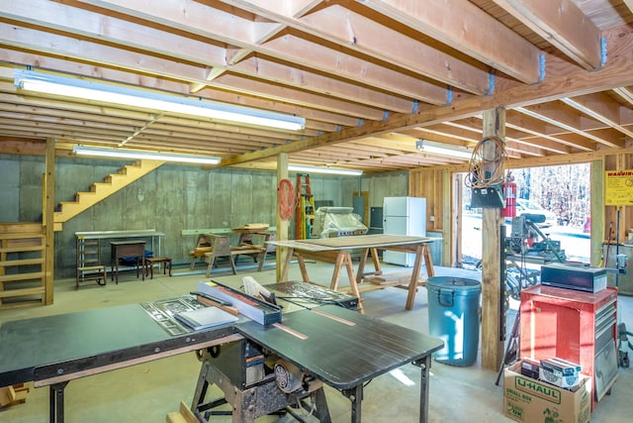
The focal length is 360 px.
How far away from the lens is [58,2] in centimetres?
212

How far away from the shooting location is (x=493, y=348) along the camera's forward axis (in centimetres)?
325

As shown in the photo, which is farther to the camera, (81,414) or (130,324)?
(81,414)

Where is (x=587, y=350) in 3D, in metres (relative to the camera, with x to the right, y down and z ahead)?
(1.89, 0.96, 2.50)

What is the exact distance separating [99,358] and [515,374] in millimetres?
2574

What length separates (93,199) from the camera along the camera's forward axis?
7.26 meters

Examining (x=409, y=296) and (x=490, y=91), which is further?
(x=409, y=296)

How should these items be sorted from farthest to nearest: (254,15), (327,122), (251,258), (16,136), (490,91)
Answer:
(251,258)
(16,136)
(327,122)
(490,91)
(254,15)

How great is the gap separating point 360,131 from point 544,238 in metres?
2.62

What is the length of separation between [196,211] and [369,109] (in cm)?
608

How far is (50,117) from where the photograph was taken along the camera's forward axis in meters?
4.41

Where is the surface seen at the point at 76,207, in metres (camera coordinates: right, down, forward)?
(-4.71, -0.08, 7.06)

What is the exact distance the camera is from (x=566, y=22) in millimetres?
2178

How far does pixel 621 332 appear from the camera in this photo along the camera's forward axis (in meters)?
3.32

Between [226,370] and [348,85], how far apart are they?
106 inches

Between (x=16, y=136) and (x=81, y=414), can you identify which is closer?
(x=81, y=414)

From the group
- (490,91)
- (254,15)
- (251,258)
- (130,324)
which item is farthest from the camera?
(251,258)

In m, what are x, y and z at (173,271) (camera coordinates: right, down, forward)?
(-3.17, 1.34, 7.98)

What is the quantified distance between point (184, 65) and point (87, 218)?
6133 mm

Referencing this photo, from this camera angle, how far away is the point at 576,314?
253cm

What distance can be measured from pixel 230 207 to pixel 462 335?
23.6 feet

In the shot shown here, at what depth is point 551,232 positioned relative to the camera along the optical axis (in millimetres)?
12508

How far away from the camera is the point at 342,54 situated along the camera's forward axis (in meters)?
2.80
